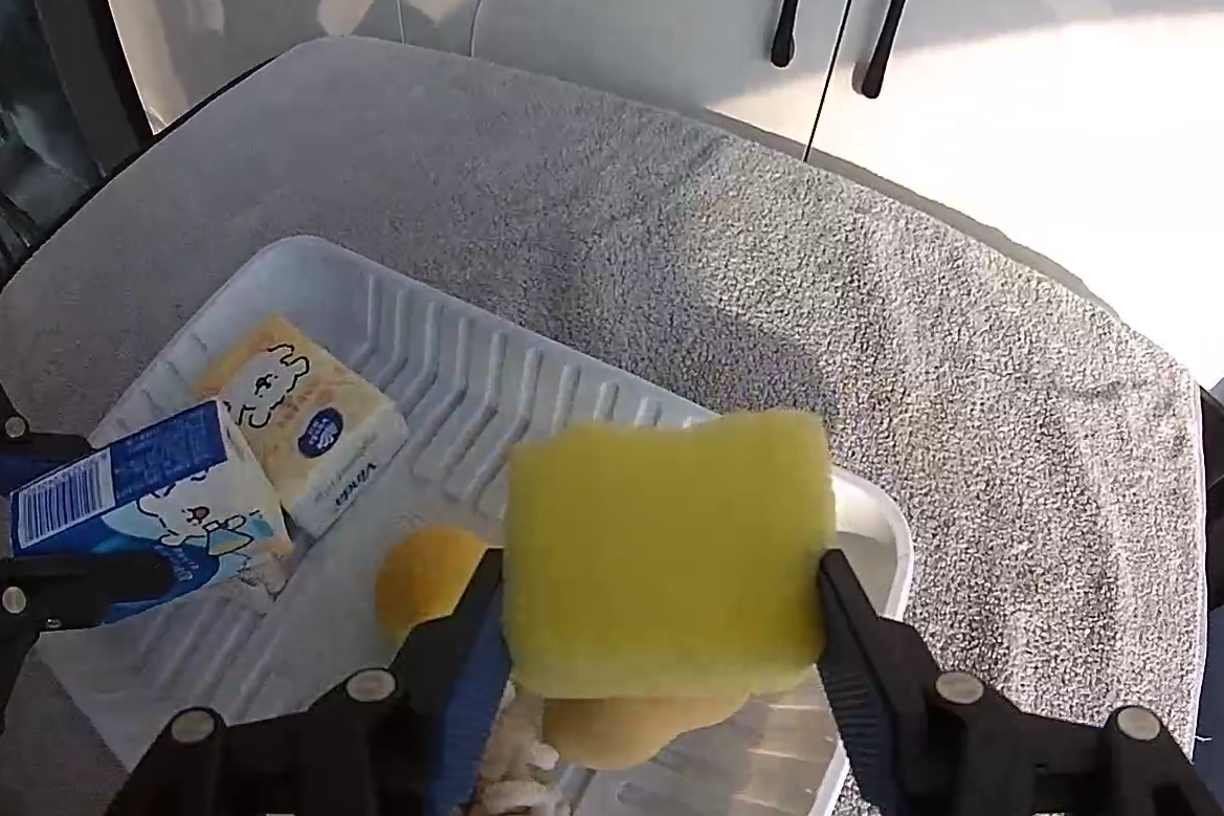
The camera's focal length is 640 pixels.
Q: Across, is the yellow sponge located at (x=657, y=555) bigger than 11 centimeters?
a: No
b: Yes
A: a
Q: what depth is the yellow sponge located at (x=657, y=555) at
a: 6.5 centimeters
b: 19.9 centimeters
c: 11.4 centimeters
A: c
